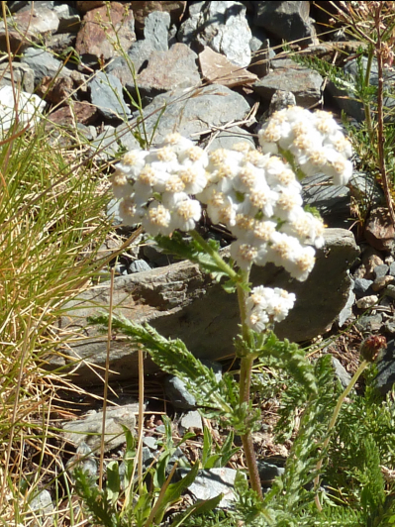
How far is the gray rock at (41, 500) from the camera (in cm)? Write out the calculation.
Endpoints: (29, 505), (54, 505)
True size ≈ 8.0 cm
Size in pixels = 54 − 29 = 25 px
Focal length ≈ 670 px
Depth = focal length × true size / size in pixels = 670 × 8.0 / 25 = 214.4 cm
